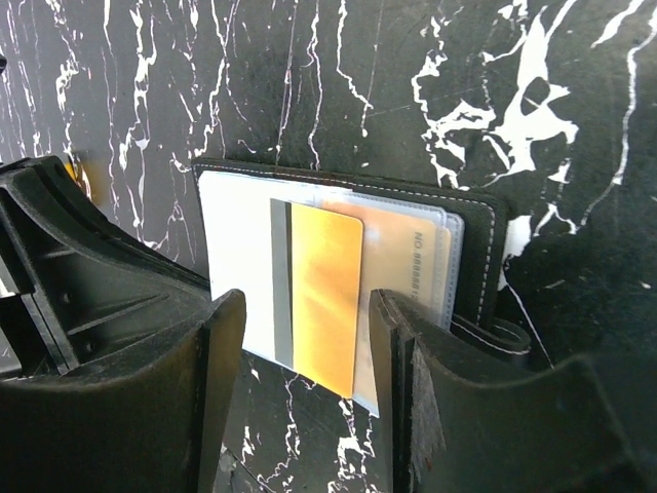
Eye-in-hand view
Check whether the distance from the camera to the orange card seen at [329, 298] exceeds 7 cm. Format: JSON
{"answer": true}

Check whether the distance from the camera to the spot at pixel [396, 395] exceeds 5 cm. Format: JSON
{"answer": true}

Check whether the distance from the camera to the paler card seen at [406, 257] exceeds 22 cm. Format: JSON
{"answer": false}

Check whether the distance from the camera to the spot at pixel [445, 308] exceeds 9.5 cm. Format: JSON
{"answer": true}

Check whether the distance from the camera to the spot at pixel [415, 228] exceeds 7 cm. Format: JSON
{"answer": true}

